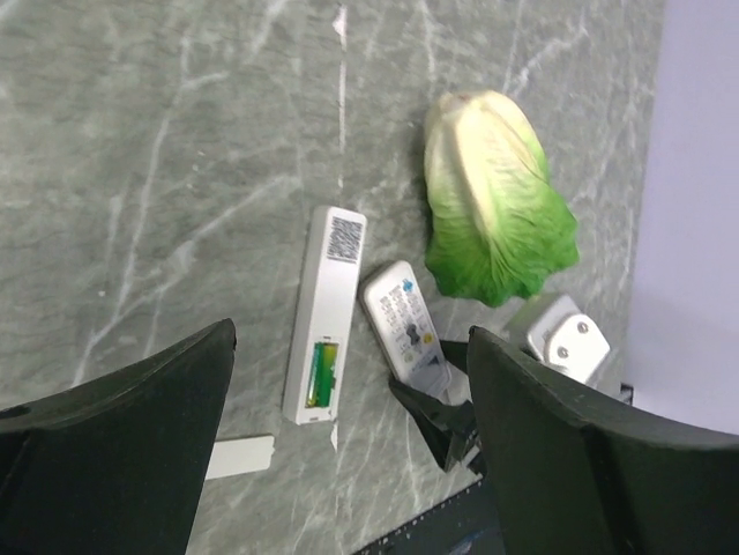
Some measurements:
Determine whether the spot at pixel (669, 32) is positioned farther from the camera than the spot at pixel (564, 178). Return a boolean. true
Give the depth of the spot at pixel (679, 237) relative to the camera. Roughly 70.7 cm from the viewpoint.
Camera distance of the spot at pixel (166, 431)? It's 10.0 cm away.
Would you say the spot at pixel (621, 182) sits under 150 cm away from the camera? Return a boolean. true
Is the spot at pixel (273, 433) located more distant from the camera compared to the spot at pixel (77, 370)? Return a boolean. true
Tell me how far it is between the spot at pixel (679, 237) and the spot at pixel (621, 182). It's about 15.6 cm.
